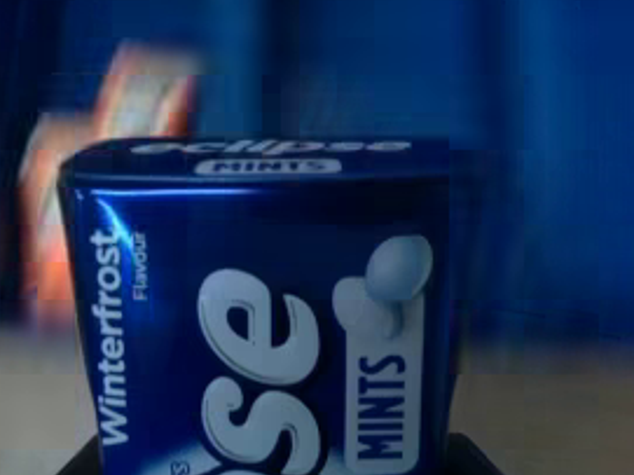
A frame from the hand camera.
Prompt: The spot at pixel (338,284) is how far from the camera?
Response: 6.5 centimeters

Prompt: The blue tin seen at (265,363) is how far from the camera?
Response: 6.7 centimeters

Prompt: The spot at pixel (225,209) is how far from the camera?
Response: 6.5 centimeters

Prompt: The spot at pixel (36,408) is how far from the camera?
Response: 30.1 centimeters

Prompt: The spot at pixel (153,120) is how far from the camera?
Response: 28.4 centimeters

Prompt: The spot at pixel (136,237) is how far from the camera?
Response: 6.6 centimeters

